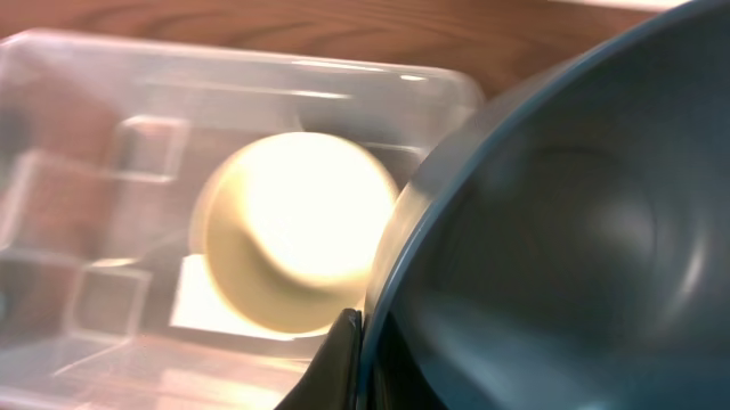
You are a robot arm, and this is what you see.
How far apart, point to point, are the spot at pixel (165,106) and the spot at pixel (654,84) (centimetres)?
39.4 cm
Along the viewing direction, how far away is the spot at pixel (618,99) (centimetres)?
11.5 cm
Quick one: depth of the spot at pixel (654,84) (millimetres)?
112 mm
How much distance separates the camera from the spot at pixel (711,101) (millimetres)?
115 mm
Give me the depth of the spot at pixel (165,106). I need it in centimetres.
37.3 cm
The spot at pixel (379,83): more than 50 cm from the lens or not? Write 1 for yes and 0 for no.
0
